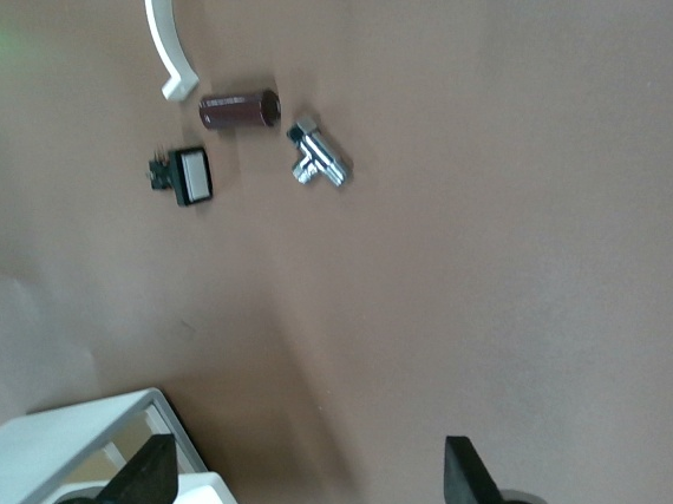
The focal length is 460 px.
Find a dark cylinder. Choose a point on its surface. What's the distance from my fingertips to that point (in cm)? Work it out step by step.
Where the fingertips would meet: at (310, 461), depth ≈ 16.4 cm
Dark cylinder: at (255, 109), depth ≈ 36.0 cm
Forward = object depth - fingertip depth = 36.0 - 16.4 = 19.6 cm
Right of the fingertips ≈ -5.6 cm
Down from the fingertips ≈ -20.4 cm
Straight-line distance = sqrt(forward^2 + right^2 + down^2) = sqrt(19.6^2 + (-5.6)^2 + (-20.4)^2) = 28.8 cm
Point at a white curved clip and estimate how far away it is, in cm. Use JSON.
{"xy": [184, 79], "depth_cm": 38.2}
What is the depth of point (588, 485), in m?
0.403
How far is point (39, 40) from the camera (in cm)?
44.4
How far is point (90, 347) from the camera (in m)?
0.601
